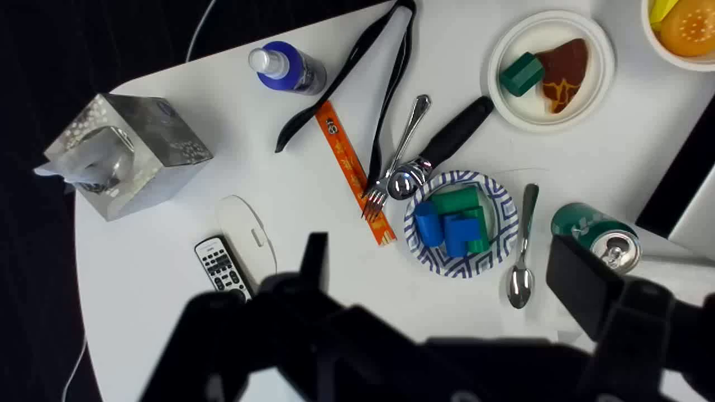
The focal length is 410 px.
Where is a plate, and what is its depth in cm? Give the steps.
Position in the image: (465, 267)
Opposite edges: (409, 249), (511, 198)
Size in the image = sqrt((511 - 409)^2 + (249 - 198)^2) = 114 px
Actual size ≈ 15.0 cm
Distance from the camera = focal length * actual size / size in the image = 410 * 15.0 / 114 = 53.9 cm
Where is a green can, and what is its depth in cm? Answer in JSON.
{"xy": [601, 233], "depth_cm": 44.9}
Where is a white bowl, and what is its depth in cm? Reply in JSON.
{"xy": [696, 62], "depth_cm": 46.0}
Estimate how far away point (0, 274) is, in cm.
160.5
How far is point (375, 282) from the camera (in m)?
0.612
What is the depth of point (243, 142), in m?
0.591
